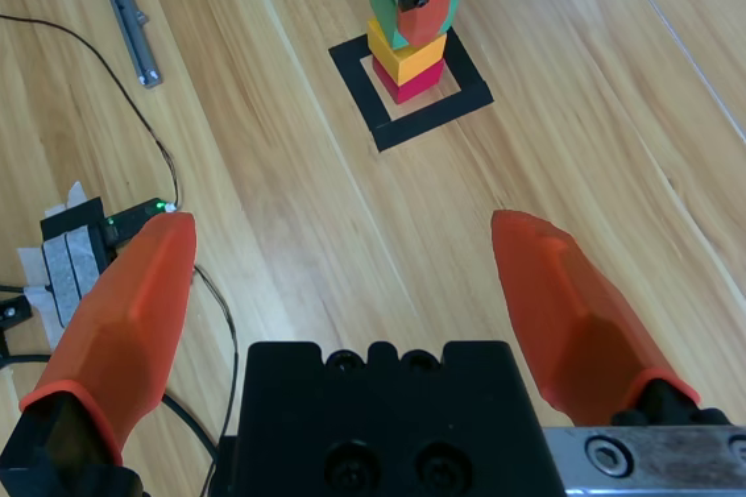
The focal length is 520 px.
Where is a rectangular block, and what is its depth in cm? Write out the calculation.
Location: (405, 63)
Endpoints: (369, 48), (435, 63)
Apparent size = √((435 − 369)² + (63 − 48)²) = 68 px
True size ≈ 5.0 cm
Depth = focal length × true size / apparent size = 520 × 5.0 / 68 = 38.2 cm
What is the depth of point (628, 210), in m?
0.390
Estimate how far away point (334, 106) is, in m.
0.430
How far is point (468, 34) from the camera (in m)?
0.431
